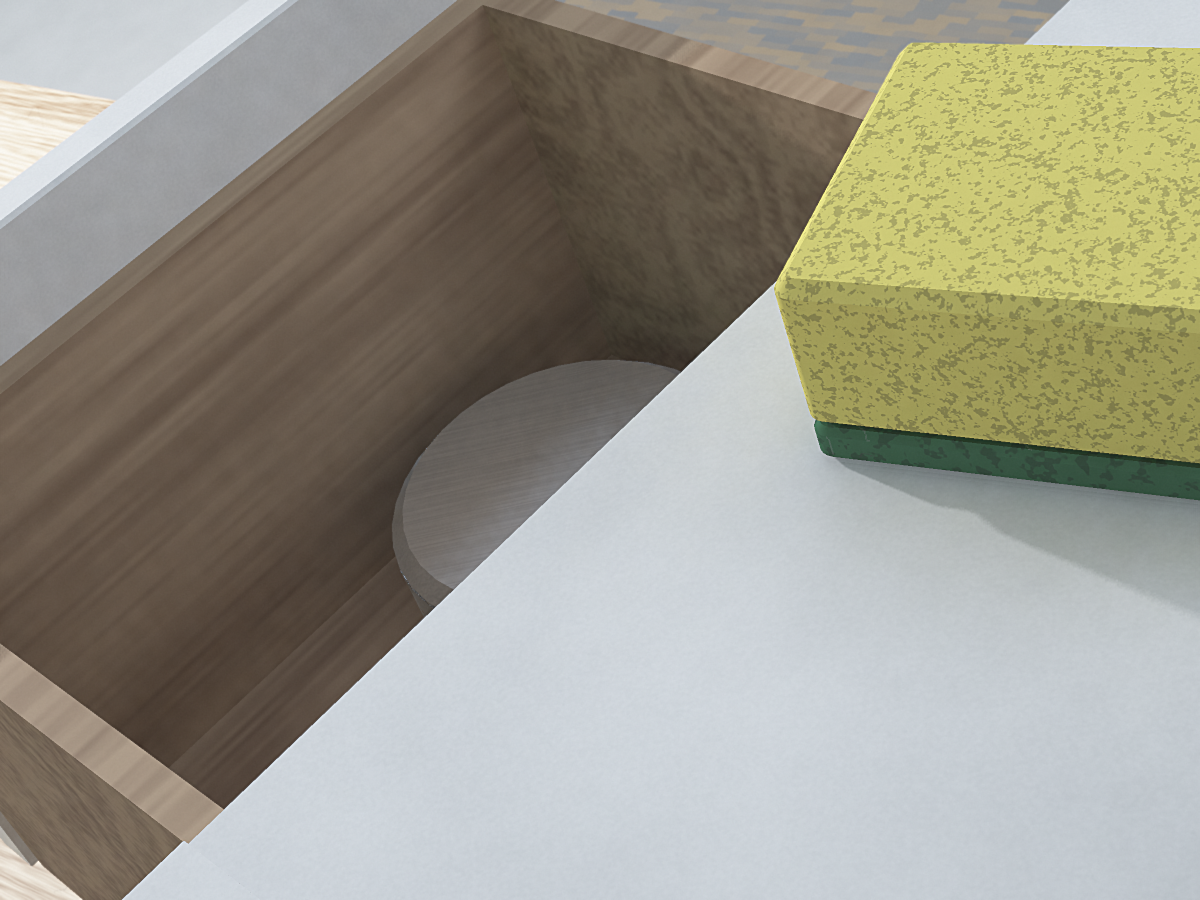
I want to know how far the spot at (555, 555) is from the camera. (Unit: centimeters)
30.7 centimetres

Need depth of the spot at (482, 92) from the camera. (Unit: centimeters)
51.6 centimetres

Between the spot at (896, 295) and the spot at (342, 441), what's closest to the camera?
The spot at (896, 295)

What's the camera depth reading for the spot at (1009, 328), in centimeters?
27.2 centimetres

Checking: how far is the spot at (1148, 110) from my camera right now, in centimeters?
28.9 centimetres

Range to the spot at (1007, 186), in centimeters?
28.6 centimetres

